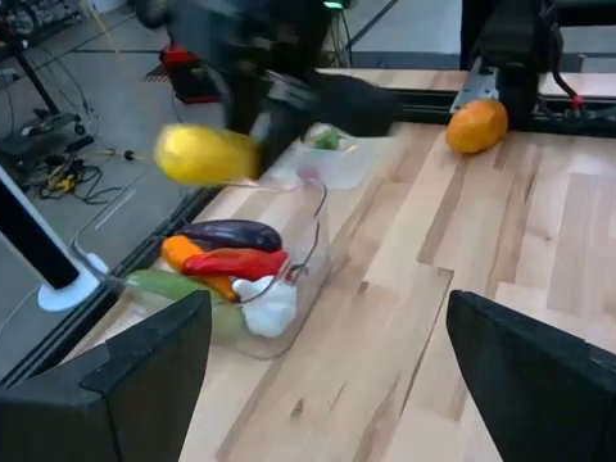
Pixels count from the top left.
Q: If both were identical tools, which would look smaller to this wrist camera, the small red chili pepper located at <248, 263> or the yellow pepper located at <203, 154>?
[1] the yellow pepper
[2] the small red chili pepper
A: [2] the small red chili pepper
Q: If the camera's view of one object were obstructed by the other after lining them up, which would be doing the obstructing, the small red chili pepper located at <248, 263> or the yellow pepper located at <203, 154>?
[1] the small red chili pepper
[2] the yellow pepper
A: [2] the yellow pepper
